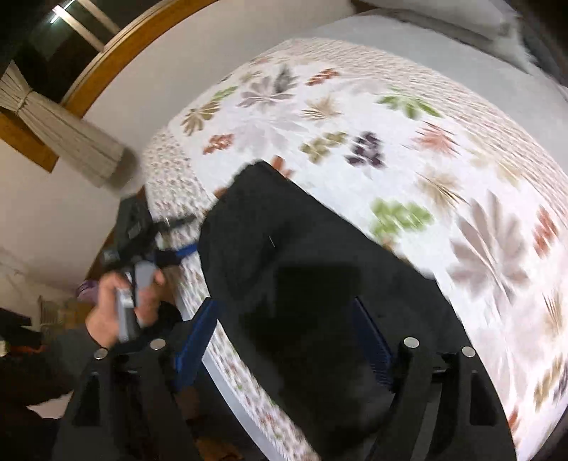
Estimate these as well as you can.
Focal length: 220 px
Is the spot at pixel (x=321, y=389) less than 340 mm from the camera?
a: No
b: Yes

b

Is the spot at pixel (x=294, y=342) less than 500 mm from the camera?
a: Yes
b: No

a

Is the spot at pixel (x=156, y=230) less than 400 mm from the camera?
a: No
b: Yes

b

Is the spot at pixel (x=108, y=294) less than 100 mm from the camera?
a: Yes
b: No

b

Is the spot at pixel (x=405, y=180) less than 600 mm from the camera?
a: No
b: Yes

b

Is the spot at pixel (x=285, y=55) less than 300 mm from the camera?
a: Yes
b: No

b

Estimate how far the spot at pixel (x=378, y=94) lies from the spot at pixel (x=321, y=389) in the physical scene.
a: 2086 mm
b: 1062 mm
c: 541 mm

c

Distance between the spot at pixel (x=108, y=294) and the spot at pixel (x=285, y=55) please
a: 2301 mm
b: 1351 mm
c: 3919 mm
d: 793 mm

d

